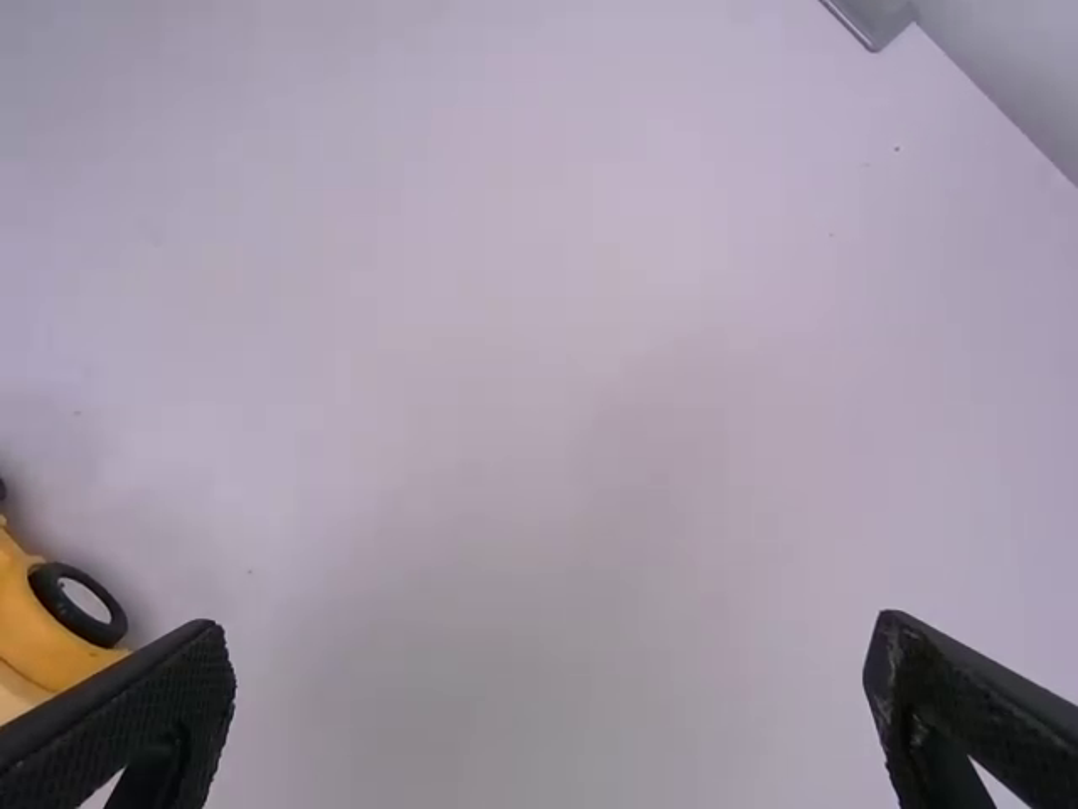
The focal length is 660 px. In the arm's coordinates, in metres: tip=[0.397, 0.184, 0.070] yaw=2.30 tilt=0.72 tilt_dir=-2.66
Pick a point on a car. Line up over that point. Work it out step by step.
Car: at (51, 632)
Going straight down, the gripper lands at: (474, 613)
Error right in the picture ≈ -0.101 m
Error up in the picture ≈ 0.000 m
Picture right, in the arm's axes = (cos(yaw), sin(yaw)) = (cos(2.30), sin(2.30)) = (-0.666, 0.746)
Picture up, in the arm's axes = (-sin(yaw), cos(yaw)) = (-0.746, -0.666)
Move = error right × picture right + error up × picture up = -0.101 × (-0.666, 0.746) + 0.000 × (-0.746, -0.666) = (0.067, -0.075) m
Target = tip + move = (0.397, 0.184) + (0.067, -0.075) = (0.464, 0.109) m
Length of the move = √(0.067² + (-0.075)²) = 0.101 m
Already lined up (within 0.02 m)? 0.101 ≥ 0.02, so no
